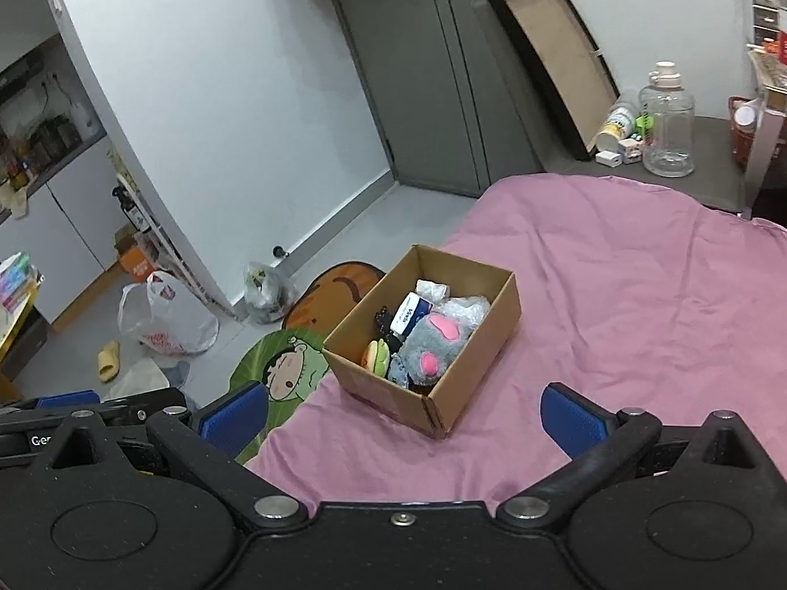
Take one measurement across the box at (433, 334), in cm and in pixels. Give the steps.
Actual size: about 17.1 cm
Edges: (367, 293), (488, 368)
Size in pixels = sqrt((488 - 367)^2 + (368 - 293)^2) = 142 px
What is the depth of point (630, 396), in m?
0.408
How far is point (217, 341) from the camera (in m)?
1.394
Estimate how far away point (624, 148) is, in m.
0.770
